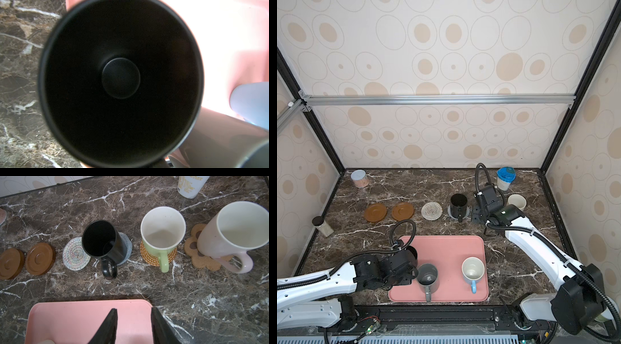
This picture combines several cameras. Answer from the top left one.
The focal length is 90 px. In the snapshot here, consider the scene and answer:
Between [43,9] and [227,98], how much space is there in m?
0.34

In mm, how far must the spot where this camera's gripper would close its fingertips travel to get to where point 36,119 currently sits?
145

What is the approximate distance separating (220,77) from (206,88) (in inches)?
1.49

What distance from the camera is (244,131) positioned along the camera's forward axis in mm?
69

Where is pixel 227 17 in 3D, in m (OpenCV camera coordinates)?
(0.177, -0.117, 0.176)

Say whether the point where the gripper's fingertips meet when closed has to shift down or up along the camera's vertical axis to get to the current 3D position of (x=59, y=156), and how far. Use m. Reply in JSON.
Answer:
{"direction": "down", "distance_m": 0.055}

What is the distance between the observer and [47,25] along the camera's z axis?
125mm

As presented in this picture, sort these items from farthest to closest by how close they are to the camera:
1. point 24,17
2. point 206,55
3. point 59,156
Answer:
1. point 206,55
2. point 59,156
3. point 24,17

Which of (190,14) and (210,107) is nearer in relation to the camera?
(190,14)

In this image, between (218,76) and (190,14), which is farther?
(218,76)

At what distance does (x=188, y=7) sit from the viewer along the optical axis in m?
0.16

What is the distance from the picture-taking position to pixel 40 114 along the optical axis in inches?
5.34

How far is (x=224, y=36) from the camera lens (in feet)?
0.59

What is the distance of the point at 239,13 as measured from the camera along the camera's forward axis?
7.07 inches

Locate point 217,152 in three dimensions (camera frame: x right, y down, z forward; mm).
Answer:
(60, 45, 66)

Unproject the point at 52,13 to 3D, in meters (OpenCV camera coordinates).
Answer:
(-0.107, -0.088, 0.125)

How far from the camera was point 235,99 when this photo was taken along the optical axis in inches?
7.28

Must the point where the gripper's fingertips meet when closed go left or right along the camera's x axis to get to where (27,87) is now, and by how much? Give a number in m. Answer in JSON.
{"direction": "left", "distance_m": 0.145}

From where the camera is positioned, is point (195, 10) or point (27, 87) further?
point (195, 10)

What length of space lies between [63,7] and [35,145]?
0.19 meters

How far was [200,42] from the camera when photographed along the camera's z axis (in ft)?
0.56

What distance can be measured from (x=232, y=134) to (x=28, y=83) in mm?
227

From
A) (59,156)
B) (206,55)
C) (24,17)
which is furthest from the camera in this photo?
(206,55)

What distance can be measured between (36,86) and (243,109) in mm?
343

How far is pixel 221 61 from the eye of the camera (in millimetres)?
184

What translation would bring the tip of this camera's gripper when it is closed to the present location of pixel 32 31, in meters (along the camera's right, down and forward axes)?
(-0.131, -0.114, 0.028)

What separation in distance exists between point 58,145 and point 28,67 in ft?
0.38
